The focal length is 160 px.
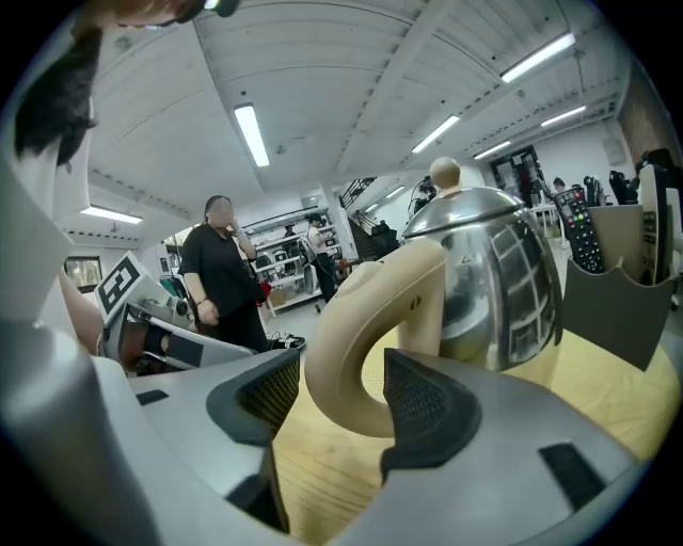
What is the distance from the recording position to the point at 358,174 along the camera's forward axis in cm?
391.2

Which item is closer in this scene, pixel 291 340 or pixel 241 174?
pixel 291 340

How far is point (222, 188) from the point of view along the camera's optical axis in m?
2.626

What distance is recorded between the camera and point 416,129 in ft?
8.243

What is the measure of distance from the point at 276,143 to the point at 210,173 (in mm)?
1252

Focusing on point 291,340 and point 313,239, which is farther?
point 313,239

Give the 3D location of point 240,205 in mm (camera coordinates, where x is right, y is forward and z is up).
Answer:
(-2397, 3405, 1571)

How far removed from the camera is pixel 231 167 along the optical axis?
2.175 m

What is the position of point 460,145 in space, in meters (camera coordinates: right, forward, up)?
(3.413, 3.215, 3.512)

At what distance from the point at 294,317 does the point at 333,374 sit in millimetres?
2978

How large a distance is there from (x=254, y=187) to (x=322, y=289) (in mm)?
2749

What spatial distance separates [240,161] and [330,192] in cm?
219.6

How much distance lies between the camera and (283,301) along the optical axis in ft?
10.514

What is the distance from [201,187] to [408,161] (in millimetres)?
5104

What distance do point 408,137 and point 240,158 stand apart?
337.4 cm

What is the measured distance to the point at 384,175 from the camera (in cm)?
412.3

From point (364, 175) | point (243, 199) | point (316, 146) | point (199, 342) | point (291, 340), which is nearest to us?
point (199, 342)

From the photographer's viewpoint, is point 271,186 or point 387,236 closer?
point 387,236

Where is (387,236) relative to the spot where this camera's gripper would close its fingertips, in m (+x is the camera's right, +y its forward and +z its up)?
(0.877, 2.681, 0.658)

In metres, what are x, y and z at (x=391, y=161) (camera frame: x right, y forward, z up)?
(1.438, 3.875, 3.017)

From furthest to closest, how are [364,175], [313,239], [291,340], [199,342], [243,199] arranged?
1. [364,175]
2. [243,199]
3. [313,239]
4. [291,340]
5. [199,342]

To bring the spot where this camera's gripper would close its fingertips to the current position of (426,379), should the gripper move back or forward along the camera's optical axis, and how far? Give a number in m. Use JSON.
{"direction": "back", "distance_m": 0.055}

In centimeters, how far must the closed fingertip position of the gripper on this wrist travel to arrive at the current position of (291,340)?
177.1

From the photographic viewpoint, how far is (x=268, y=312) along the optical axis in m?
3.125

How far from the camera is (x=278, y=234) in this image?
140.73 inches

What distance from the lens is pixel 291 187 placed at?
11.857 ft

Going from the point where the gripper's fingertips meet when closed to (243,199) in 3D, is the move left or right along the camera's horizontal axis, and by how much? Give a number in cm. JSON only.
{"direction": "left", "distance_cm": 228.8}
